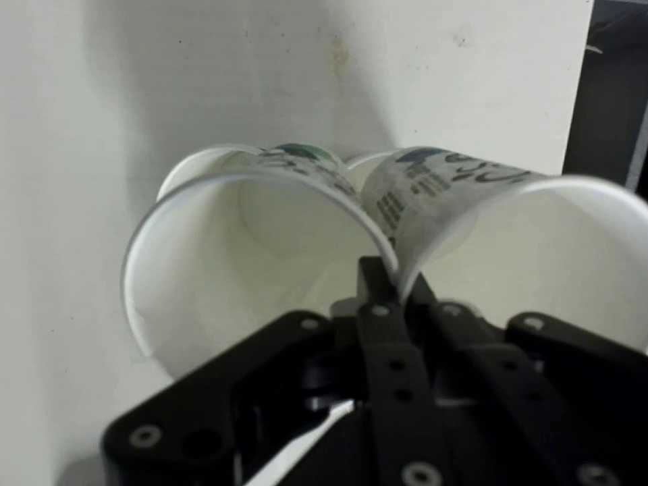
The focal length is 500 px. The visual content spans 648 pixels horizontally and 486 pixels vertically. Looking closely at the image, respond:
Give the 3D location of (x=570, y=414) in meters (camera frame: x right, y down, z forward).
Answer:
(0.041, 0.029, 0.086)

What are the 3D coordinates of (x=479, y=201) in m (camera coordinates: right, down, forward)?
(0.046, -0.012, 0.149)

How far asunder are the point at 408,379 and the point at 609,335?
0.388 feet

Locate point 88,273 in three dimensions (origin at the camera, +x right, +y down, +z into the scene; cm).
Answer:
(-19.8, 2.6, 40.6)

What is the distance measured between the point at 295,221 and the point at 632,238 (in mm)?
155

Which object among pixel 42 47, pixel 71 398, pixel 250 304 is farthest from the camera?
pixel 71 398

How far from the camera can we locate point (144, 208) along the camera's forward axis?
39.2 cm

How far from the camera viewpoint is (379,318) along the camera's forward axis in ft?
0.411

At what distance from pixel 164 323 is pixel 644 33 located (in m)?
0.751

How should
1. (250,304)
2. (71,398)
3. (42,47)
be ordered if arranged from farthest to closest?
(71,398) → (42,47) → (250,304)

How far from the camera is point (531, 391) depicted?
0.304 feet

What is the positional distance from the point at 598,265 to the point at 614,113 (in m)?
0.654

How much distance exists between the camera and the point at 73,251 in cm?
40.1

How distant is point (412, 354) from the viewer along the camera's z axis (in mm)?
103

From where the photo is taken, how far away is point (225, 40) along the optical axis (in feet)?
1.168

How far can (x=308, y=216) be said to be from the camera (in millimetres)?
270

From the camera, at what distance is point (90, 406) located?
1.448 ft

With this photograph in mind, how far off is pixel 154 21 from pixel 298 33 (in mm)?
105

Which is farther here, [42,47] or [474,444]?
[42,47]

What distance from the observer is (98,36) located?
35.5cm

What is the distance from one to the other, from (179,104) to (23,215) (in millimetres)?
163

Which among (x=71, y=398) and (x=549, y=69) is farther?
(x=71, y=398)

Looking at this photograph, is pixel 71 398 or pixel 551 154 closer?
pixel 551 154
